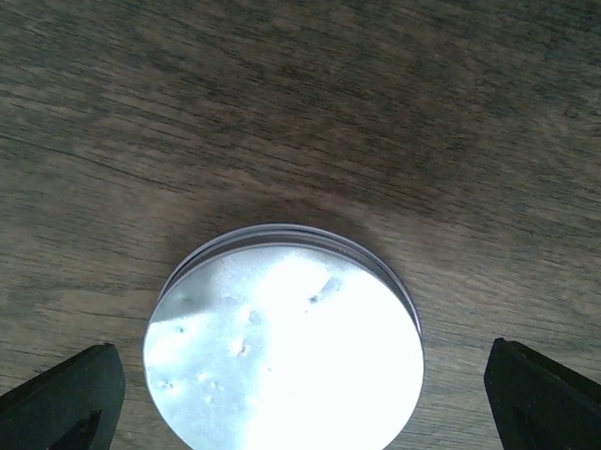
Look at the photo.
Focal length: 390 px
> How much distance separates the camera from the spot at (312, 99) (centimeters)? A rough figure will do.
10
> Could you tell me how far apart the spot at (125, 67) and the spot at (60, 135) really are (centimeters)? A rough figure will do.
3
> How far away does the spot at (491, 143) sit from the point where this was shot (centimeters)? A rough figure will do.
10
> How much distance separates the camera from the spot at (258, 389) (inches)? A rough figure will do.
4
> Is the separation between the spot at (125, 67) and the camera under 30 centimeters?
Yes
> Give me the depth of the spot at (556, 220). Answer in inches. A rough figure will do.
4
